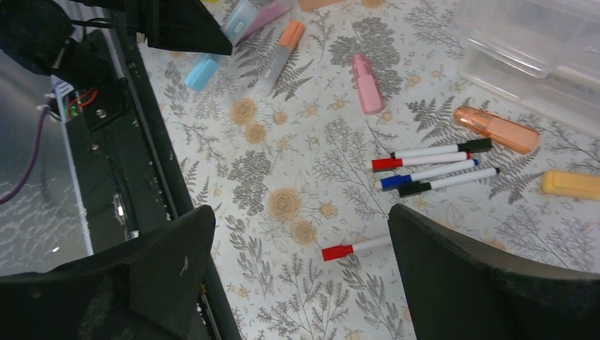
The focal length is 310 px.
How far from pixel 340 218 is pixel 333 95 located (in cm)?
15.8

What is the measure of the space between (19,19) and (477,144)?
1.839ft

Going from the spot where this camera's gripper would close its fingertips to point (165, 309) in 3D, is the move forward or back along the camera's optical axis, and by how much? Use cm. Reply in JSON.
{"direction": "back", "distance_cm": 5.3}

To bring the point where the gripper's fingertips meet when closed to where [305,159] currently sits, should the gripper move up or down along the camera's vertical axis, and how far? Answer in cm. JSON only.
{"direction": "up", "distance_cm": 3.6}

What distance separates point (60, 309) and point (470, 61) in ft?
1.29

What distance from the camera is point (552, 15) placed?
0.767 ft

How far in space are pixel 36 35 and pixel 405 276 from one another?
0.52m

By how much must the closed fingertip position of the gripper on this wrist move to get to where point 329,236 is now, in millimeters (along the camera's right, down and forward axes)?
(31, 52, 197)

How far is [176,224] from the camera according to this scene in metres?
0.11

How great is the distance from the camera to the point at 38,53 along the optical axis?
396 millimetres

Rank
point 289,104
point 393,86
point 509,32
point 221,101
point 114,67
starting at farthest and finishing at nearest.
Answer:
point 114,67, point 221,101, point 289,104, point 393,86, point 509,32

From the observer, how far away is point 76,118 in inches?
19.50

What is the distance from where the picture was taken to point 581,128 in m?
0.31

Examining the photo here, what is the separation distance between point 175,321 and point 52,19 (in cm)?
48.1

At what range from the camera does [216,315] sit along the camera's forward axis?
1.160 ft

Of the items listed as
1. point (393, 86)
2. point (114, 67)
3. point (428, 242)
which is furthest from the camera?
point (114, 67)

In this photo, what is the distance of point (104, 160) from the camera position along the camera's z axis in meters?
0.45

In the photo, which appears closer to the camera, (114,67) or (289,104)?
(289,104)

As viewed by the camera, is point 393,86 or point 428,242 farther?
point 393,86

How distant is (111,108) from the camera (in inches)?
18.75

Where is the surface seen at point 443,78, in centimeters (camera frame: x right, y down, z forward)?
(17.0, -11.4, 36.7)

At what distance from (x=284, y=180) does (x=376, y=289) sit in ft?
0.53

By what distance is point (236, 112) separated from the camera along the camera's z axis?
425 mm

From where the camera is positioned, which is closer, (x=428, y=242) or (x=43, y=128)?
(x=428, y=242)

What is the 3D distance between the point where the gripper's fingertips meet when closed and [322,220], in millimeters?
209

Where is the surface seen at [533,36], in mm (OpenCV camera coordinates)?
(198, -118, 260)

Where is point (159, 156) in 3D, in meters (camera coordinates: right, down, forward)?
(-0.207, -0.025, 0.440)
